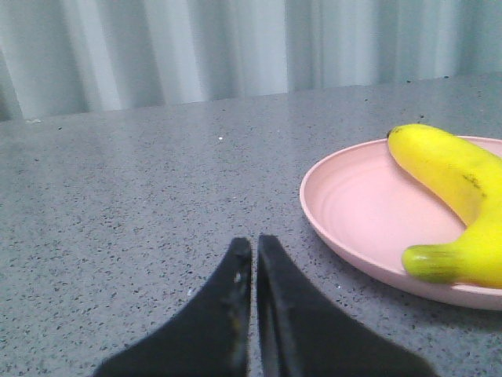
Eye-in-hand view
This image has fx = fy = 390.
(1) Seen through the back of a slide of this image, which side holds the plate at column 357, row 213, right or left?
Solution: left
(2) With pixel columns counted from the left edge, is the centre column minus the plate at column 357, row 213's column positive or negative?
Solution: negative
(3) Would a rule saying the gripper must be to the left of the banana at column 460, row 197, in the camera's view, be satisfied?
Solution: yes
